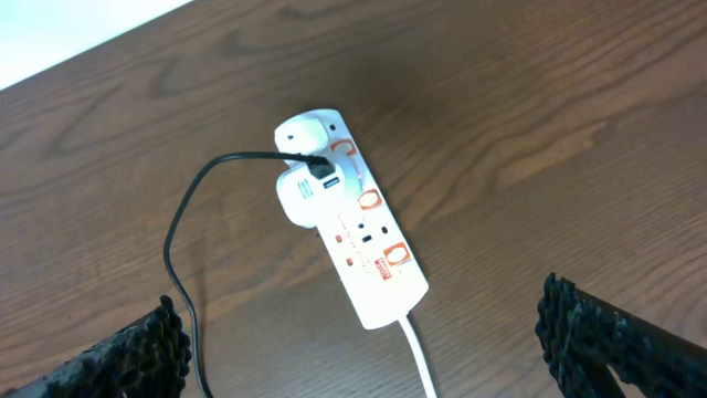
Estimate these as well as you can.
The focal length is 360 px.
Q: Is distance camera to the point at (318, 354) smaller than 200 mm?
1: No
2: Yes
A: 1
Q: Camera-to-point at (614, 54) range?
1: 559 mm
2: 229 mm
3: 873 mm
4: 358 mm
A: 4
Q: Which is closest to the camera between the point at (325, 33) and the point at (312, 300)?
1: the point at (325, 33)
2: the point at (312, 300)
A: 2
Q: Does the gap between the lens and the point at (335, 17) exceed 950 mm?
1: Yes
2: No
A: 2
